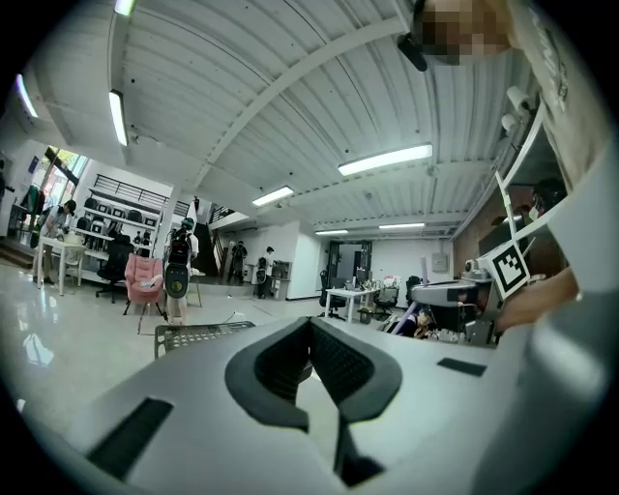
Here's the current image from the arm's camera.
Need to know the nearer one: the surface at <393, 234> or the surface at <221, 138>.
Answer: the surface at <221, 138>
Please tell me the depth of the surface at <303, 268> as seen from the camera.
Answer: about 4.97 metres
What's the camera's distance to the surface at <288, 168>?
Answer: about 2.45 metres
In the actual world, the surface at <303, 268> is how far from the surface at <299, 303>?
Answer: about 1.17 metres
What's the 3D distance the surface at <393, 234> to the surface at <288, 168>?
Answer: about 4.26 metres
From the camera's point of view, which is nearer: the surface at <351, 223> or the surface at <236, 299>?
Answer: the surface at <236, 299>
